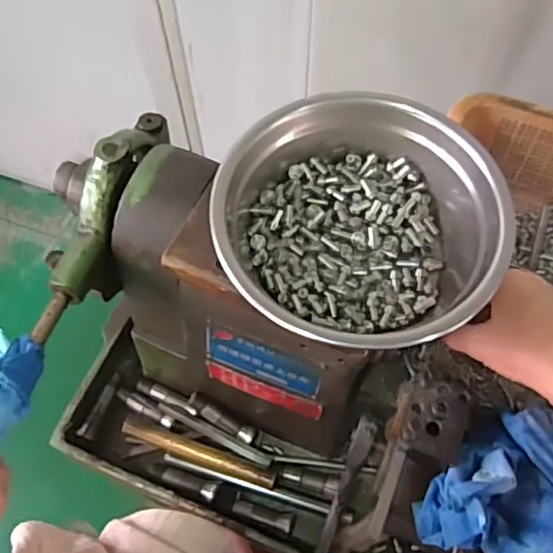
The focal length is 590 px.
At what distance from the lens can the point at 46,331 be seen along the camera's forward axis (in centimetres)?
42.1

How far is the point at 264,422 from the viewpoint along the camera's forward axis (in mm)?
608

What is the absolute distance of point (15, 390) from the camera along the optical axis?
390 millimetres

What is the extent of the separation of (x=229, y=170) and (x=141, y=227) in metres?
0.103

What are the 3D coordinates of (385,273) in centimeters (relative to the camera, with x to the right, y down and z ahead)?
(7.0, -0.2, 37.7)

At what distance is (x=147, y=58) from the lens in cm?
96.9

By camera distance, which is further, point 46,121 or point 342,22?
point 46,121

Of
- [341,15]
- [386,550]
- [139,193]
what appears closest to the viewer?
[139,193]

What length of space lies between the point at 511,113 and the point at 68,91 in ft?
4.244

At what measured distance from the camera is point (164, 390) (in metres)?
0.633

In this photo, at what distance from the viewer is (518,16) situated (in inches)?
26.83

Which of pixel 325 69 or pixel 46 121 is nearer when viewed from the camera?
pixel 325 69

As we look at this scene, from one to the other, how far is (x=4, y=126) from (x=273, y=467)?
1.445 metres

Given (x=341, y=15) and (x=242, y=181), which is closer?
(x=242, y=181)

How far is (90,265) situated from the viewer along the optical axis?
1.438 feet

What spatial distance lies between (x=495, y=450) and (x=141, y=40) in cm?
83.1

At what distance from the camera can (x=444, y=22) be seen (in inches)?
28.36

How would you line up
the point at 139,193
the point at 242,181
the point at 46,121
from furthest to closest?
the point at 46,121
the point at 139,193
the point at 242,181

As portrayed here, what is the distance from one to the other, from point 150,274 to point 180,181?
0.073 meters

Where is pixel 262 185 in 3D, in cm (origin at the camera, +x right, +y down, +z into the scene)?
(-1.0, -6.3, 40.4)

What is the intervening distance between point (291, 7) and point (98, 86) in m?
0.962

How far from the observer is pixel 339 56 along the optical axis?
0.805 meters

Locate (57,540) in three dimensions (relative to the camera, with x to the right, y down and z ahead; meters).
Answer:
(-0.173, 0.208, 0.465)
